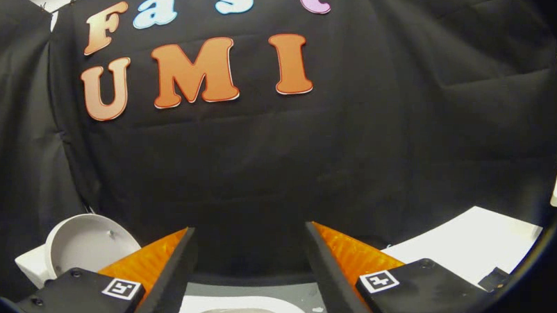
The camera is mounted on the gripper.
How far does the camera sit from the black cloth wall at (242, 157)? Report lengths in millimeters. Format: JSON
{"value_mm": 999}

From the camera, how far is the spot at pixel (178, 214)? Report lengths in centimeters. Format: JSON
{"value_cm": 103.2}

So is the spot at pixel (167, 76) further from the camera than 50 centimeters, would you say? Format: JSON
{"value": true}

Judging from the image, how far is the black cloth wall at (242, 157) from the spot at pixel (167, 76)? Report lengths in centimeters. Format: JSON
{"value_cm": 55.0}

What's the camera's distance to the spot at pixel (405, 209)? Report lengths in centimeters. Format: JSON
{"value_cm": 108.1}

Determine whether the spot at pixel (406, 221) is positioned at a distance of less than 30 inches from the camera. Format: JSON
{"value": false}

